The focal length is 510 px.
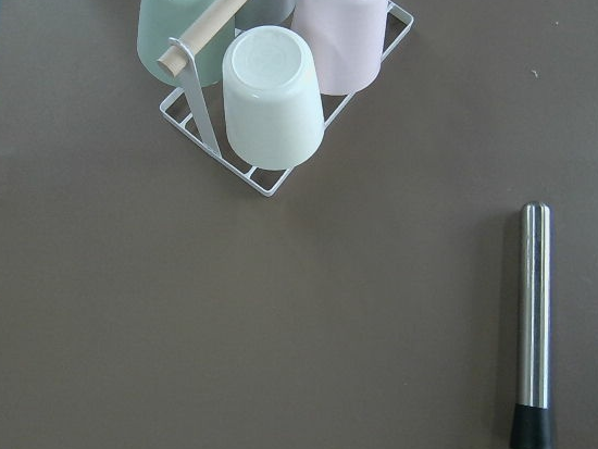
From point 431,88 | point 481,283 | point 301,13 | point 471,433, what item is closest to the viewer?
point 301,13

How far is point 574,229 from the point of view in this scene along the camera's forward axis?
0.465 m

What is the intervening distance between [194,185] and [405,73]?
23.0 cm

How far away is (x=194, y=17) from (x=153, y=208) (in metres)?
0.185

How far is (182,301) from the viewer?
1.426 ft

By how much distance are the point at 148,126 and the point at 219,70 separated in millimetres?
122

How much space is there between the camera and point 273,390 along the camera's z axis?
1.384 ft

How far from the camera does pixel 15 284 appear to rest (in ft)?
1.412

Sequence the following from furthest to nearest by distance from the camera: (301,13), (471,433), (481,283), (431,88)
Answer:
(431,88), (481,283), (471,433), (301,13)

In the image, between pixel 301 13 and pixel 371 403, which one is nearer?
pixel 301 13

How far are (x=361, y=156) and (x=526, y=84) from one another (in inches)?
7.06

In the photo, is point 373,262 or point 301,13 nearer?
point 301,13

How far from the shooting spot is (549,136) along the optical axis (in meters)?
0.484

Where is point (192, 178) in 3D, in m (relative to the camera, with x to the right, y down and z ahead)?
(-0.097, -0.042, 0.460)

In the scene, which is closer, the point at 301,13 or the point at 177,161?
the point at 301,13

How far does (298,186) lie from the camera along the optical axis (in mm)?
463

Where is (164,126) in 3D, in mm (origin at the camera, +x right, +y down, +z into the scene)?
(-126, -92, 470)

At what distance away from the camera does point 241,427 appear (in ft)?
1.359

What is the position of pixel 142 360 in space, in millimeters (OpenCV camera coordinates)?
(-131, 114, 422)

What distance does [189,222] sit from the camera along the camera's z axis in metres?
0.451

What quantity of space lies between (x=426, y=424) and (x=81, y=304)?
12.07 inches

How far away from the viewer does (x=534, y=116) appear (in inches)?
19.19

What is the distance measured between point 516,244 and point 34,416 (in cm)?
43.7
